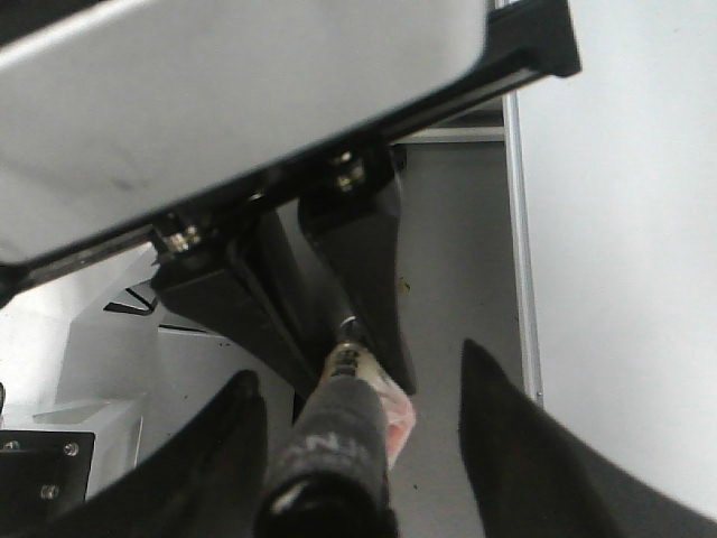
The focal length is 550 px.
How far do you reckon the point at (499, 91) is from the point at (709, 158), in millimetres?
Around 292mm.

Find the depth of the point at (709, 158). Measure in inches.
13.5in or so.

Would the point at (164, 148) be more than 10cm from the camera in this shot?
nope

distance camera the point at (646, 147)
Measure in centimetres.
Maybe 38.3cm.

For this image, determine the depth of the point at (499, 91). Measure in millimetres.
119mm or so.

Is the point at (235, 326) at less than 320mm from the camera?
yep

